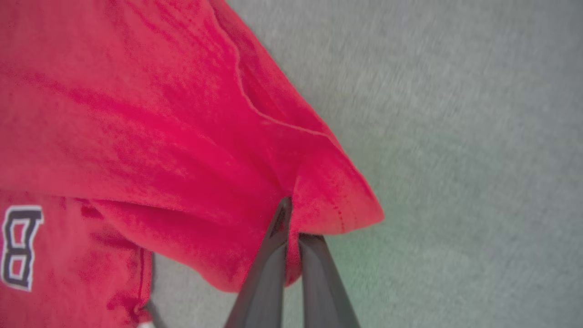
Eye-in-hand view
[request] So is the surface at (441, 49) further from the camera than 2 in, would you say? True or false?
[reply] true
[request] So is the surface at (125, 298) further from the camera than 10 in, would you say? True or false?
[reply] false
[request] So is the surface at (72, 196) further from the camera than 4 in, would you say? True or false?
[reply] true
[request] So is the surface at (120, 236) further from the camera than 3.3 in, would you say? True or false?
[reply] true
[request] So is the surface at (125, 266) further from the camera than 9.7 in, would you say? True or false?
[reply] false
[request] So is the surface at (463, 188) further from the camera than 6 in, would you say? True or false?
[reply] false
